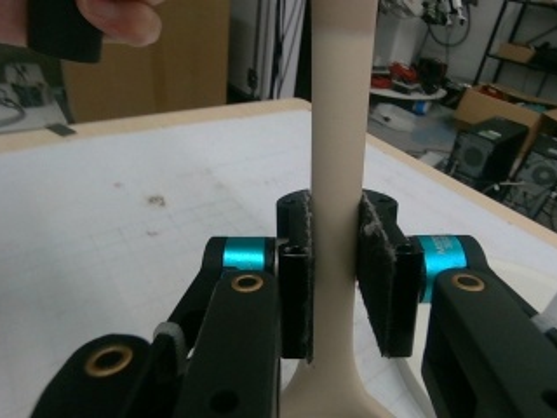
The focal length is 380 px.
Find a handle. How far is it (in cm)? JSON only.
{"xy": [65, 37], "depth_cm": 12.8}
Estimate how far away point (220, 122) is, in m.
0.588
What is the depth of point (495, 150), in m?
1.560
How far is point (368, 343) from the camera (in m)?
0.275
